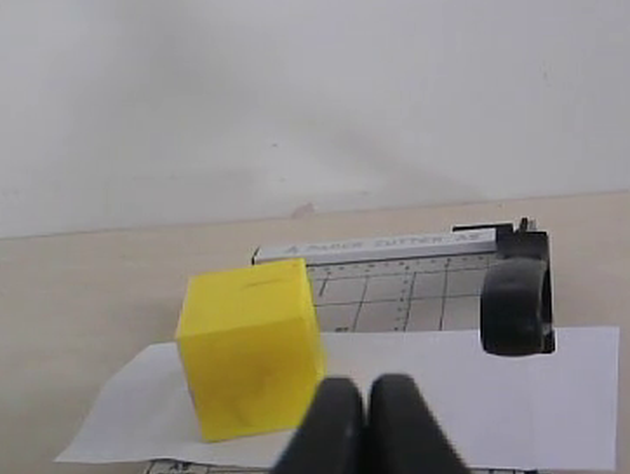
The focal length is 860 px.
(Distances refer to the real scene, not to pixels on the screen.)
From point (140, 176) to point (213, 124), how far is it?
0.090 metres

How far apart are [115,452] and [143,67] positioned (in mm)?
367

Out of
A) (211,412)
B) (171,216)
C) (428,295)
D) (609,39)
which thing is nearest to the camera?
(211,412)

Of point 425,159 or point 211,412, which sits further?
point 425,159

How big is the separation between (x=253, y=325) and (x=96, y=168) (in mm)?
416

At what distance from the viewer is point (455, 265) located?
0.526 meters

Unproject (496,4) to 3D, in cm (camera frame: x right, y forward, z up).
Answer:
(13.2, 61.0, 16.8)

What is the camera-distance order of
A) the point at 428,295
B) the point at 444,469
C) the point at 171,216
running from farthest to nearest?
1. the point at 171,216
2. the point at 428,295
3. the point at 444,469

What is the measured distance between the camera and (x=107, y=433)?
0.447 m

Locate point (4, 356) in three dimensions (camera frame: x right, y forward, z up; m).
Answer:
(-0.217, 0.624, -0.083)

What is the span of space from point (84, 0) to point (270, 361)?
16.17 inches

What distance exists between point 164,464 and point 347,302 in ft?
0.493

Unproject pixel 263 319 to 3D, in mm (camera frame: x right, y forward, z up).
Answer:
(-23, 395, -38)

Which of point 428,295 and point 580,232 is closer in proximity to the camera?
point 428,295

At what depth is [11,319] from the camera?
2.216 ft

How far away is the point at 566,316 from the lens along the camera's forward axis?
1.709 ft

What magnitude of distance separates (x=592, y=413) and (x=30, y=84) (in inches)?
21.68

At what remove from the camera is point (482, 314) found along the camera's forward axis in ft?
0.793

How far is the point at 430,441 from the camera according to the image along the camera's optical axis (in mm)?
96

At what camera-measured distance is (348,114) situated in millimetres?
680

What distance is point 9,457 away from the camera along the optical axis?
1.694 ft

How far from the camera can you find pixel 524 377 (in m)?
0.411

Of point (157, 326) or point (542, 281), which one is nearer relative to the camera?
point (542, 281)
